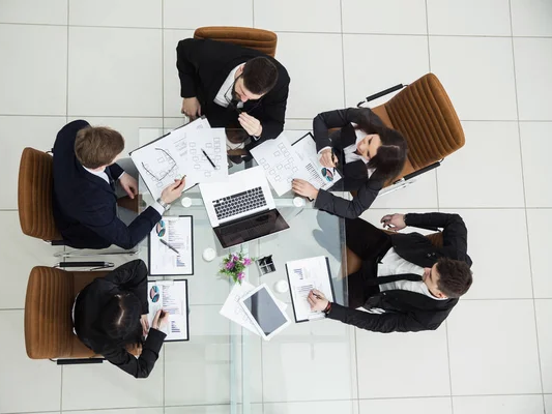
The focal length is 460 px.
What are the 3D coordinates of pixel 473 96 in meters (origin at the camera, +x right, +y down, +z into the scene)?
(1.61, -0.90, 3.80)

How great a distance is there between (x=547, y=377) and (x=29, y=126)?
4270 mm

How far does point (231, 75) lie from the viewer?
257 centimetres

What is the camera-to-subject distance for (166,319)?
2.38 m

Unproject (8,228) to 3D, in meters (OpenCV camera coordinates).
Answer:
(-1.85, 0.15, 3.13)

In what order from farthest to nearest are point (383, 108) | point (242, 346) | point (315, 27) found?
point (315, 27), point (383, 108), point (242, 346)

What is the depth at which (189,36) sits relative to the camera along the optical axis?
347 centimetres

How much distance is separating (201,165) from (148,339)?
37.7 inches

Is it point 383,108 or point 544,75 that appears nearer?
point 383,108

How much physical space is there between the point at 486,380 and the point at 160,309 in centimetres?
256

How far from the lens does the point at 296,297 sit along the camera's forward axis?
8.31 feet

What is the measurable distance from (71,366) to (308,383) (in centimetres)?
164

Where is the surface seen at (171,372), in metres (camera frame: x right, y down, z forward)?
(-0.71, 1.11, 3.09)

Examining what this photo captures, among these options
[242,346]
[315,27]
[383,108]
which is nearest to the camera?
[242,346]

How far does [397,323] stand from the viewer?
258 cm

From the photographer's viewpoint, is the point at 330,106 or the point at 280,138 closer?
the point at 280,138

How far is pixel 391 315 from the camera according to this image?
2.60 metres

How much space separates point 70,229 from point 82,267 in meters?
0.52

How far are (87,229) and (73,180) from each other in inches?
15.2

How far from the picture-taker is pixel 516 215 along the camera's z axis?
3.69 metres

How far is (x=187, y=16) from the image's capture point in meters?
3.49

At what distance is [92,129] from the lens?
2108 millimetres

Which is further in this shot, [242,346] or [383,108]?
[383,108]
